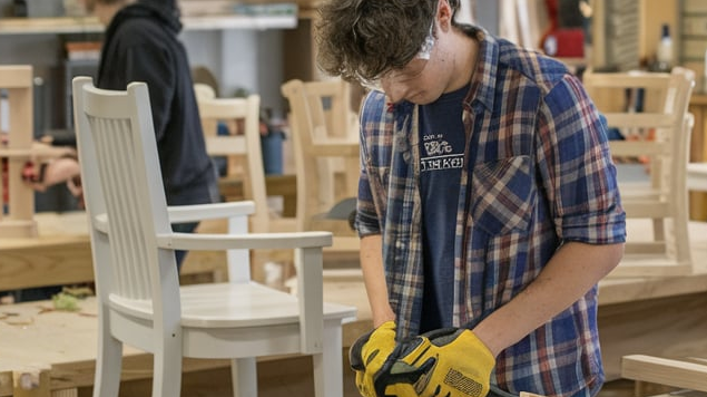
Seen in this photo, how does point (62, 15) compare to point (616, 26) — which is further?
point (616, 26)

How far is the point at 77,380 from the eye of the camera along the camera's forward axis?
3.73 meters

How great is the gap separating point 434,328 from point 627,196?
239 cm

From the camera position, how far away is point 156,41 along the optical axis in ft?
14.7

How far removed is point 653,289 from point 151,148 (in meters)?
1.95

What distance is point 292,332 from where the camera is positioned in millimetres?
3484

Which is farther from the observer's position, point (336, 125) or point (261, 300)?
point (336, 125)

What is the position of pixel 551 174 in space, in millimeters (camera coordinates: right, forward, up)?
(326, 2530, 39)

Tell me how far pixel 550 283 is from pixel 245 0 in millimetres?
6734

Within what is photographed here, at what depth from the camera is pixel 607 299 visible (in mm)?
4573

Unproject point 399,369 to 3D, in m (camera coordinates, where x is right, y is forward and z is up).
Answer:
(0.07, 2.27, -0.25)

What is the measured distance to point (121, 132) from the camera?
134 inches

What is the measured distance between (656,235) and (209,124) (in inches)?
82.6

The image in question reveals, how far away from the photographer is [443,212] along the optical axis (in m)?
2.59

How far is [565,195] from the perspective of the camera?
2.53 meters

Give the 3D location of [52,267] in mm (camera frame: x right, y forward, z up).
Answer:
(-931, 4873, -212)

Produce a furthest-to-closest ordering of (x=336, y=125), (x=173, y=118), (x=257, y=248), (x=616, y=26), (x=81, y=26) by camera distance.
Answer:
1. (x=616, y=26)
2. (x=81, y=26)
3. (x=336, y=125)
4. (x=173, y=118)
5. (x=257, y=248)

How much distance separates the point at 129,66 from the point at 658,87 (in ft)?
5.72

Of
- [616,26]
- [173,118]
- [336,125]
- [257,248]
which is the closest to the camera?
[257,248]

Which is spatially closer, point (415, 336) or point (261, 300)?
point (415, 336)

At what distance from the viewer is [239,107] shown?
5.48 m

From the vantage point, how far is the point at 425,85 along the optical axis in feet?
8.10

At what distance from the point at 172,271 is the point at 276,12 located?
5677 millimetres
